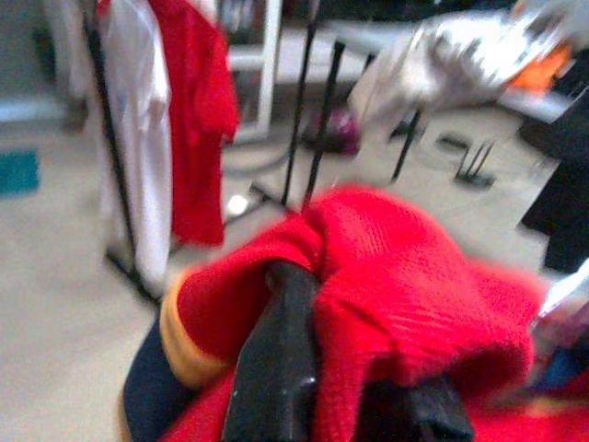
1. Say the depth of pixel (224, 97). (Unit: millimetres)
The camera sees pixel (224, 97) at a depth of 836 mm.
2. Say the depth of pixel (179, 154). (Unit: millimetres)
The camera sees pixel (179, 154) at a depth of 915 mm.
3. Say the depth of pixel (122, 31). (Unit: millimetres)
The camera sees pixel (122, 31) at a depth of 647 mm.
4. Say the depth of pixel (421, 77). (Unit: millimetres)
The camera sees pixel (421, 77) at a depth of 854 mm.
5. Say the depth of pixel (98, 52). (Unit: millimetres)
The camera sees pixel (98, 52) at a depth of 654 mm.
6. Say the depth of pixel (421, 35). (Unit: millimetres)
The camera sees pixel (421, 35) at a depth of 866 mm.
